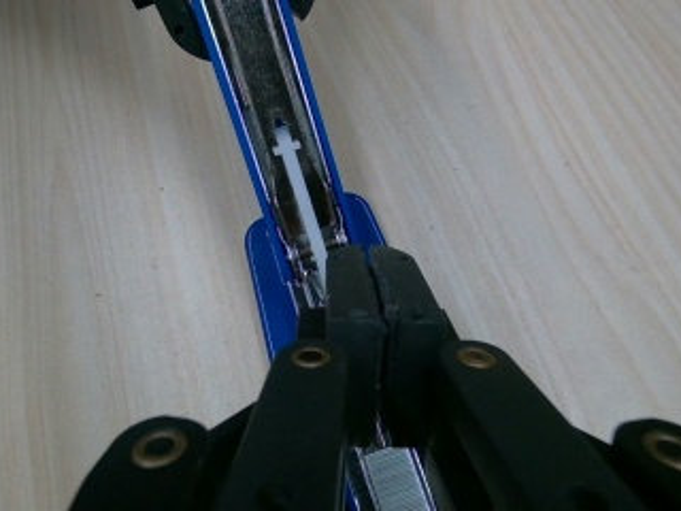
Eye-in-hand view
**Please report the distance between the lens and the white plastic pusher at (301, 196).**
0.125 m

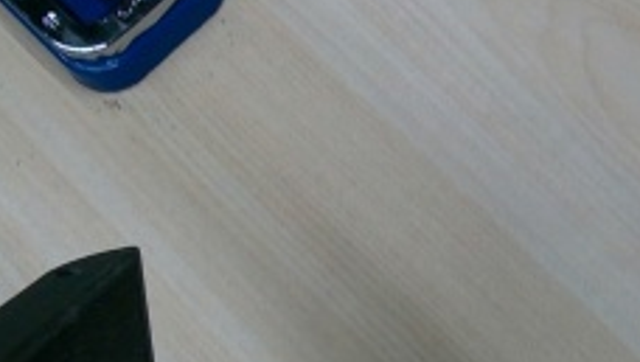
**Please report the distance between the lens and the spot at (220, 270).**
0.182 m

